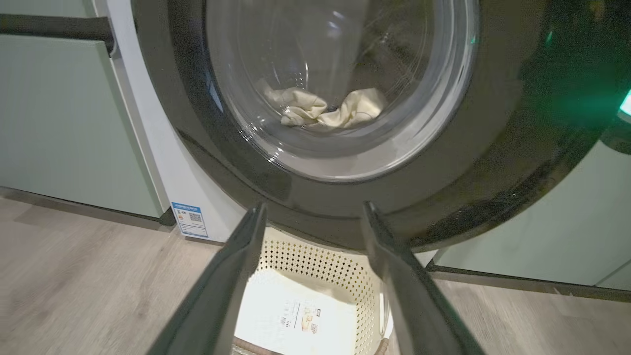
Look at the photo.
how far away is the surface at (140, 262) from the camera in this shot 56.8 cm
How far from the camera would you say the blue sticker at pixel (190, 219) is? 54.5 cm
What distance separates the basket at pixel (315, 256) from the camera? 52.1 cm
